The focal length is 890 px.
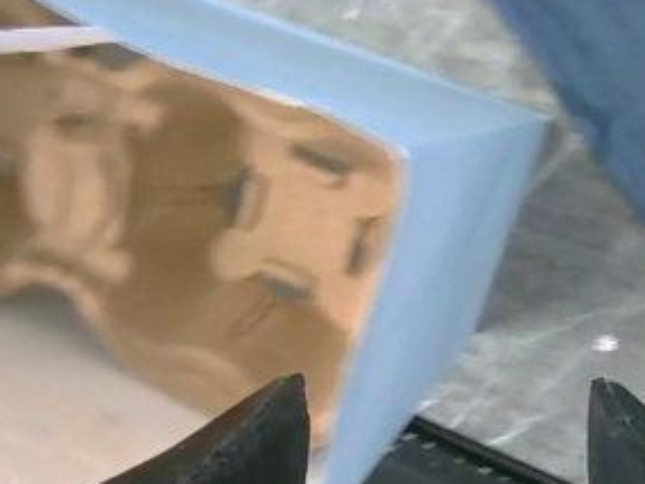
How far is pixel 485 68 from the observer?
1.361ft

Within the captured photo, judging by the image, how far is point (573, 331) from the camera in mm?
416

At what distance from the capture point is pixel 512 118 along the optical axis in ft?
1.17

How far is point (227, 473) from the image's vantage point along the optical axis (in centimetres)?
10.7

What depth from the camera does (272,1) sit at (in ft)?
1.46

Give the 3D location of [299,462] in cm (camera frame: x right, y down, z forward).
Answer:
(-0.4, 3.6, 14.6)

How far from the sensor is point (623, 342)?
40.9cm

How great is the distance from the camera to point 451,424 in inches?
17.44

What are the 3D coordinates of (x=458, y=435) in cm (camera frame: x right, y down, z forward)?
(6.8, 9.8, 44.3)

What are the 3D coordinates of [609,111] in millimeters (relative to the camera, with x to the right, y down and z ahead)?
(130, -60, 394)

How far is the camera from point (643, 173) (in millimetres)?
392

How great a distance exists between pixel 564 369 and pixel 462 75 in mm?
150

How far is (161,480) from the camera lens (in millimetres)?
102
